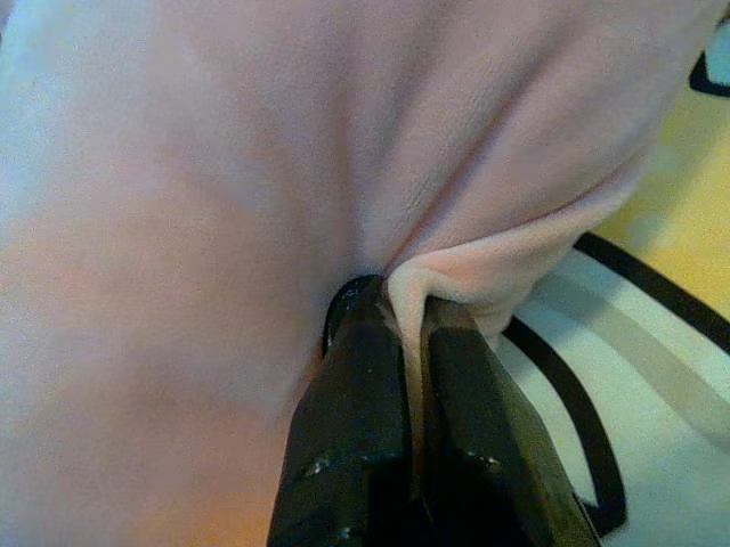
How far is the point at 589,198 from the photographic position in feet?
0.336

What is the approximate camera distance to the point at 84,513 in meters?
0.089

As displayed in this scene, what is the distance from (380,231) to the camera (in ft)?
0.318

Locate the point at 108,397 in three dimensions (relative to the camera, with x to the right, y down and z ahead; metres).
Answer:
(-0.047, 0.023, 0.086)

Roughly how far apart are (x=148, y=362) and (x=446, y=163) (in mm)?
67

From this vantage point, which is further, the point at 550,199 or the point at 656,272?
the point at 656,272

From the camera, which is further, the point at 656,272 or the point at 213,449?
the point at 656,272

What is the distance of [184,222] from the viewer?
8.5 centimetres

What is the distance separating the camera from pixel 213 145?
0.274 feet

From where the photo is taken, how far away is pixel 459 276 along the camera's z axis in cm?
9.4

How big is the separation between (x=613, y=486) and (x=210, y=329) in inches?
4.22

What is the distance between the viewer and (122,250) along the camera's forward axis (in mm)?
85

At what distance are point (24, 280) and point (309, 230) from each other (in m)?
0.053

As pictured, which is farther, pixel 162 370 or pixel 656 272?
pixel 656 272

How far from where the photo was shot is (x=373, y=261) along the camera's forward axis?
100 millimetres

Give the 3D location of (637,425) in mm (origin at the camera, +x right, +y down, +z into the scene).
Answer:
(70, 39, 120)

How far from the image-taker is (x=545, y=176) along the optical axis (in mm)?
91

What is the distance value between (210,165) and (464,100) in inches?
1.86

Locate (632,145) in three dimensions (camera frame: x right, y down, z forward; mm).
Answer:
(57, -27, 98)

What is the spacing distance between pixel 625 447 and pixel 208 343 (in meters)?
0.107

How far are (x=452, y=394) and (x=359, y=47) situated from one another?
0.190ft
